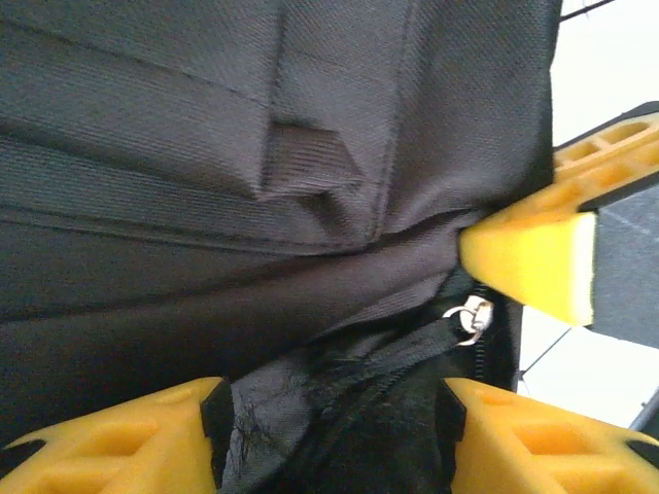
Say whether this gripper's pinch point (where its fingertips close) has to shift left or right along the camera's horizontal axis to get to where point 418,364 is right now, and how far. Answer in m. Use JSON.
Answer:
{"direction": "right", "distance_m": 0.027}

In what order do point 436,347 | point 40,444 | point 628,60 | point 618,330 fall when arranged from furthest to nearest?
point 628,60, point 436,347, point 618,330, point 40,444

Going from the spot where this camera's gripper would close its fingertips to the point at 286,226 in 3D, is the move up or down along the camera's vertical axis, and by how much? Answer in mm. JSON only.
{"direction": "up", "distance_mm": 40}

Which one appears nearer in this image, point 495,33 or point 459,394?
point 459,394

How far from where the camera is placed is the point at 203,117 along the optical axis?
0.077 m

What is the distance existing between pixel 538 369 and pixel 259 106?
0.267 m

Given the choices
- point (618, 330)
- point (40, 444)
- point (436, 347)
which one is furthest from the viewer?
point (436, 347)

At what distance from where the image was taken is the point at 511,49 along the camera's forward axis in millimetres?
108

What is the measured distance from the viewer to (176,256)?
0.091 metres

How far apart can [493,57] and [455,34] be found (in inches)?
0.47

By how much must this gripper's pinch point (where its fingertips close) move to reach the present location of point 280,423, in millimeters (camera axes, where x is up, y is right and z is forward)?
(-16, -15, 23)

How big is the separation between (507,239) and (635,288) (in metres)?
0.032

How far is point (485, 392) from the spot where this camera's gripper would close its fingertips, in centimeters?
3.3

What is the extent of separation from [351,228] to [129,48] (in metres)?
0.061

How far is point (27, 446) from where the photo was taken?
63 millimetres

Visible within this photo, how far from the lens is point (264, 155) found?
85mm

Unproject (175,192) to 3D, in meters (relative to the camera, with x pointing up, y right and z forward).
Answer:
(0.012, -0.033, 0.088)

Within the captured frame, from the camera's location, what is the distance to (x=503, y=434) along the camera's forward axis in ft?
0.218

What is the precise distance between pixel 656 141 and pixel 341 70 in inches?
3.30

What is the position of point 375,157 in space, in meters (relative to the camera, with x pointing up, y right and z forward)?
(0.023, 0.012, 0.103)

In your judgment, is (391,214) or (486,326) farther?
(486,326)

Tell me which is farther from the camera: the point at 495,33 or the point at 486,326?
the point at 486,326

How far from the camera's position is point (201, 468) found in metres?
0.076

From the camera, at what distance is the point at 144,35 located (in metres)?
0.074

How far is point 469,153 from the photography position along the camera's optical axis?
0.353ft

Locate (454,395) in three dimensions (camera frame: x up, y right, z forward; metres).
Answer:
(-0.030, 0.026, 0.083)

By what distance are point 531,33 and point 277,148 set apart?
0.076 meters
